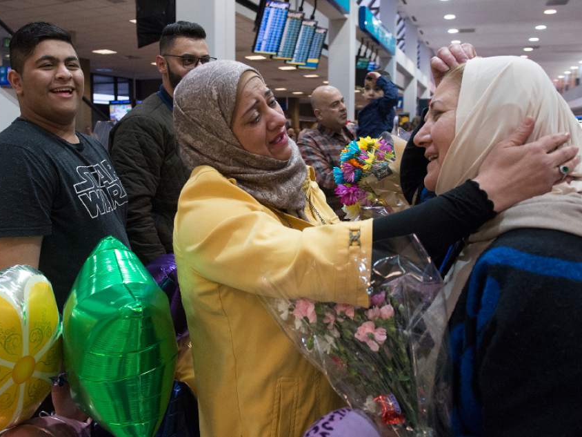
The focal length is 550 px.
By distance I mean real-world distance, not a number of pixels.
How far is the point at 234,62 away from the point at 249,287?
746 mm

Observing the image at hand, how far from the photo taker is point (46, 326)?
1182 millimetres

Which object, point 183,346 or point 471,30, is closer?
point 183,346

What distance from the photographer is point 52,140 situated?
203 cm

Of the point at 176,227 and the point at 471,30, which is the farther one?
the point at 471,30

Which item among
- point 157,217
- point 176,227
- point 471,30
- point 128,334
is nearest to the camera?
point 128,334

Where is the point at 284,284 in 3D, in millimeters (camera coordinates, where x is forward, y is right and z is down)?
(1093, -13, 130)

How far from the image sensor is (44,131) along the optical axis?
6.76 ft

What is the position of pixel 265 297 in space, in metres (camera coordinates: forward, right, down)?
(1.17, -0.05, 0.17)

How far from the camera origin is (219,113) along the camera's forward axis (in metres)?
1.49

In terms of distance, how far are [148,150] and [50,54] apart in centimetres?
61

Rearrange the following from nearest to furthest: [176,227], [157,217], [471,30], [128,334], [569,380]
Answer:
[569,380], [128,334], [176,227], [157,217], [471,30]

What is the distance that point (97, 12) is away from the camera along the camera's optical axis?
391 inches

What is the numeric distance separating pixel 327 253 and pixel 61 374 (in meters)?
0.69

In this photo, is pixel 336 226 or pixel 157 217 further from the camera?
pixel 157 217

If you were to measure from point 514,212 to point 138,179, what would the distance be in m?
1.92

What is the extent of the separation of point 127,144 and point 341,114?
194 cm

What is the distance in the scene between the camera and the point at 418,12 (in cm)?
1557

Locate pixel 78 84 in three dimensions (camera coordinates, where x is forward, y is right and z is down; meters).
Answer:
(2.27, -0.87, -0.55)

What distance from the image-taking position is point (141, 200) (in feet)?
8.56

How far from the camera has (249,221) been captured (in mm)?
1186

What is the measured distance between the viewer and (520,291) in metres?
0.96

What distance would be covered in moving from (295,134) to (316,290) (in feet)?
33.1
